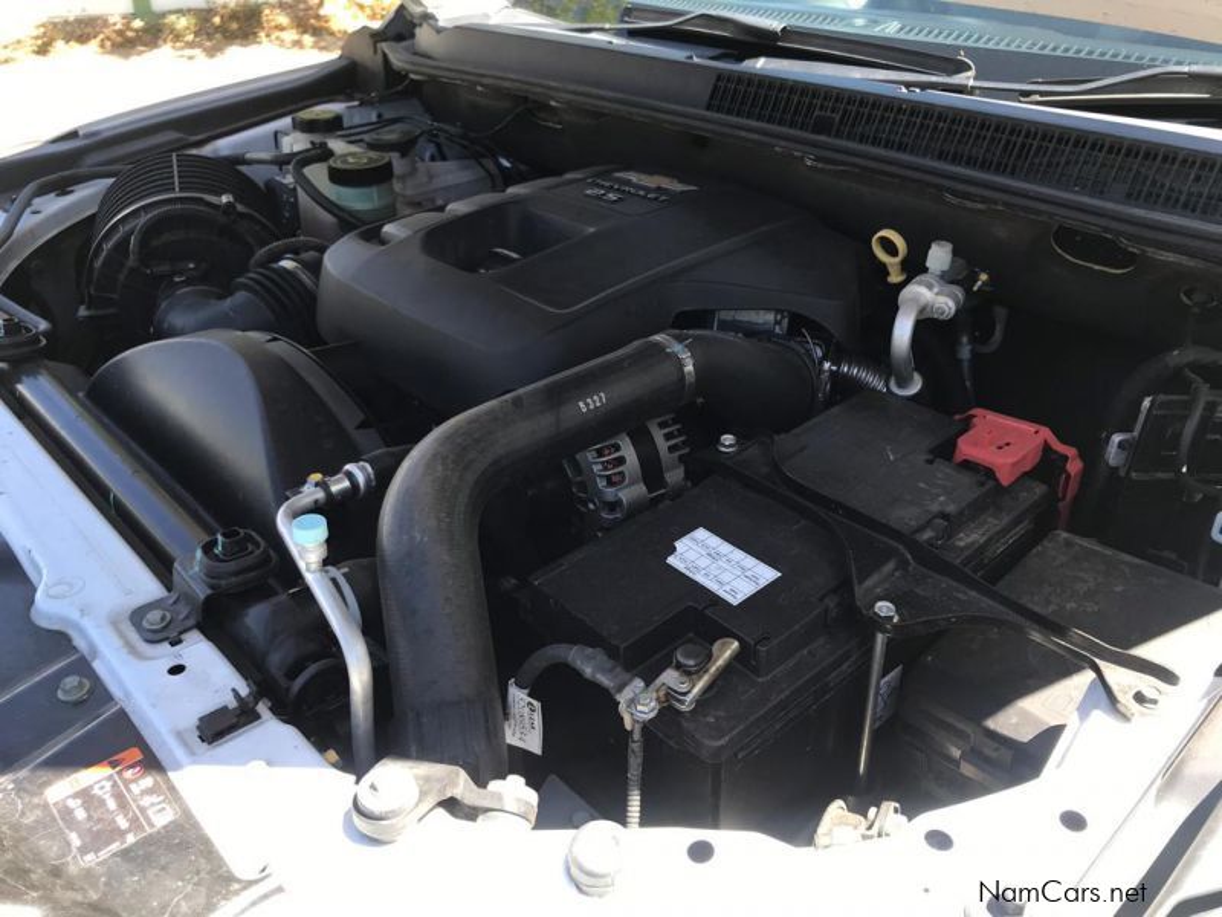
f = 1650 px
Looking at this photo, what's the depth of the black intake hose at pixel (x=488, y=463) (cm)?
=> roughly 124.0 centimeters
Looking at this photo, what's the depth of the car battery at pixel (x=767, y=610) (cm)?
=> roughly 122.2 centimeters
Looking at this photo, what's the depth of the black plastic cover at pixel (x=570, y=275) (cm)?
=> roughly 145.4 centimeters
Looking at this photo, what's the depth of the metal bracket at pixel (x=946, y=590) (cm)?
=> roughly 124.1 centimeters
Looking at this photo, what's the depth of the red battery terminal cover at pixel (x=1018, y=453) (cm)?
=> roughly 138.0 centimeters
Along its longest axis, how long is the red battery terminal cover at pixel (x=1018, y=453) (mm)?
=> roughly 116 millimeters
